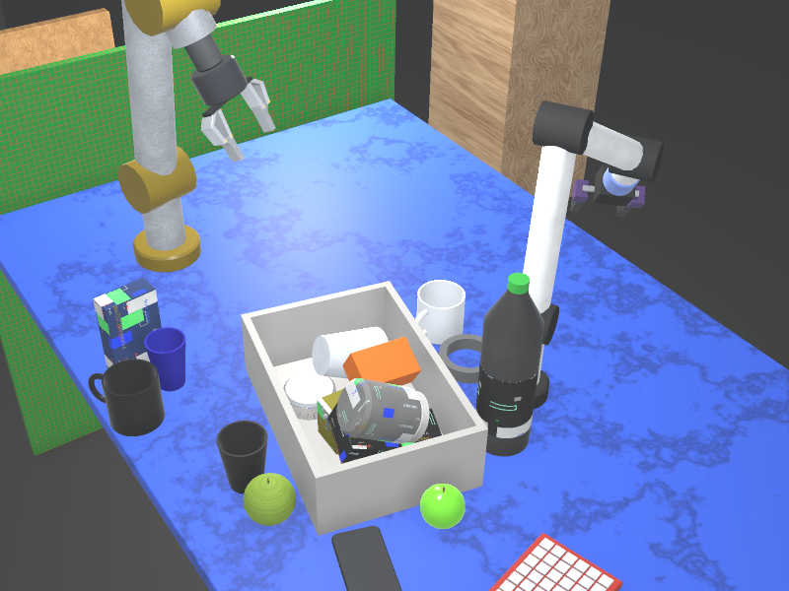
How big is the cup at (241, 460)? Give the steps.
Actual size: about 10.5 cm
Opposite edges: (241, 421), (241, 492)
Apparent size = 492 - 421 = 71 px
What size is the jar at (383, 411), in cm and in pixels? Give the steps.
Actual size: about 13.1 cm
Opposite edges: (337, 404), (428, 419)
Apparent size = sqrt((428 - 337)^2 + (419 - 404)^2) = 92 px
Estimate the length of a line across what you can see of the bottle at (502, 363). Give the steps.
Actual size: about 8.5 cm
Opposite edges: (480, 362), (538, 367)
Apparent size = sqrt((538 - 480)^2 + (367 - 362)^2) = 58 px
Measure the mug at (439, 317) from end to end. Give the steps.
Actual size: about 11.4 cm
Opposite edges: (437, 343), (442, 280)
Apparent size = sqrt((442 - 437)^2 + (343 - 280)^2) = 63 px
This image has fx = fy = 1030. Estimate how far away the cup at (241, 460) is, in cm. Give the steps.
Distance from the camera = focal length * actual size / apparent size = 1030 * 10.5 / 71 = 152.3 cm
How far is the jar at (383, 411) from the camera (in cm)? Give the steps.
Distance from the camera = focal length * actual size / apparent size = 1030 * 13.1 / 92 = 146.7 cm
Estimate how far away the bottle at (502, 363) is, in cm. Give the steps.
Distance from the camera = focal length * actual size / apparent size = 1030 * 8.5 / 58 = 150.9 cm
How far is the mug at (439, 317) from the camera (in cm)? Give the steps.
Distance from the camera = focal length * actual size / apparent size = 1030 * 11.4 / 63 = 186.4 cm
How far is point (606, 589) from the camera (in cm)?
138.3
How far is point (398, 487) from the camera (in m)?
1.473
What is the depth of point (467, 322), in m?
1.857
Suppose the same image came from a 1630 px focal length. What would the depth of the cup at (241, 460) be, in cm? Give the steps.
Distance from the camera = focal length * actual size / apparent size = 1630 * 10.5 / 71 = 241.1 cm
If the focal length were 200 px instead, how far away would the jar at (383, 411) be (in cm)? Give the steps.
Distance from the camera = focal length * actual size / apparent size = 200 * 13.1 / 92 = 28.5 cm
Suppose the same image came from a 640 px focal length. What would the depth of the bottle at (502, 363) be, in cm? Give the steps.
Distance from the camera = focal length * actual size / apparent size = 640 * 8.5 / 58 = 93.8 cm
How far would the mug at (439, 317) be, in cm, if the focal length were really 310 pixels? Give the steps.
Distance from the camera = focal length * actual size / apparent size = 310 * 11.4 / 63 = 56.1 cm
